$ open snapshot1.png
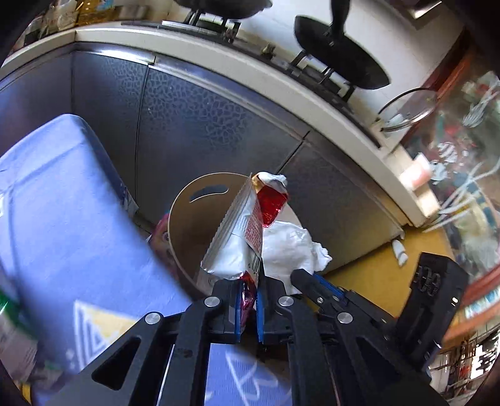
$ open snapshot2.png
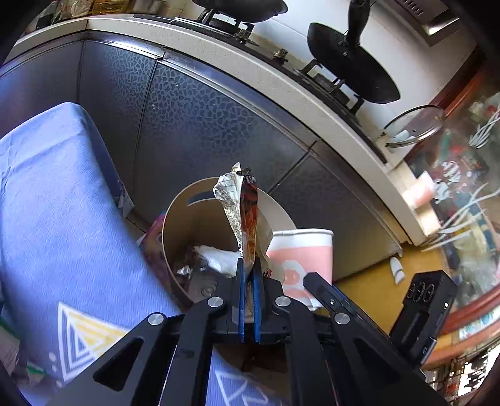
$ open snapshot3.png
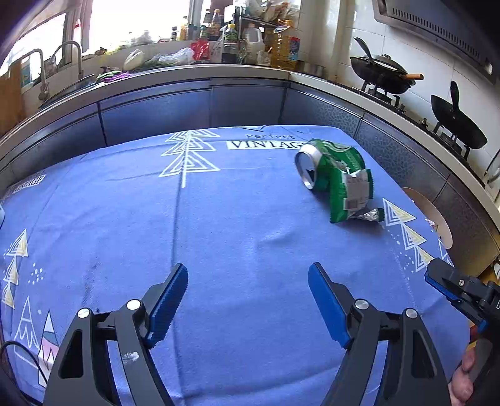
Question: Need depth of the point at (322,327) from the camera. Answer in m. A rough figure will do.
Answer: 0.14

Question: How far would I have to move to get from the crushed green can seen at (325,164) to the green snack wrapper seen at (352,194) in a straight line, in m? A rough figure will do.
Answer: 0.05

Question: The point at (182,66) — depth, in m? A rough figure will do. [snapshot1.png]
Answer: 0.28

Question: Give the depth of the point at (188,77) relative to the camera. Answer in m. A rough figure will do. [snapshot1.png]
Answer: 0.29

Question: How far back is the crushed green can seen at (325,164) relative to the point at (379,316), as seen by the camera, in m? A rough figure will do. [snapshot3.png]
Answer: 0.15

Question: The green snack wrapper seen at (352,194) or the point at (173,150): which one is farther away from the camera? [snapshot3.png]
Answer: point at (173,150)

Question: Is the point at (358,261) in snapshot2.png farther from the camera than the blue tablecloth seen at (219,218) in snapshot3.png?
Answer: yes

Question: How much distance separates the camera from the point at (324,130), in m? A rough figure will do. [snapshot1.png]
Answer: 0.29

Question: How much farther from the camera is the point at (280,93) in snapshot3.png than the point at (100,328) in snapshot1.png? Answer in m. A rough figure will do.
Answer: 0.63

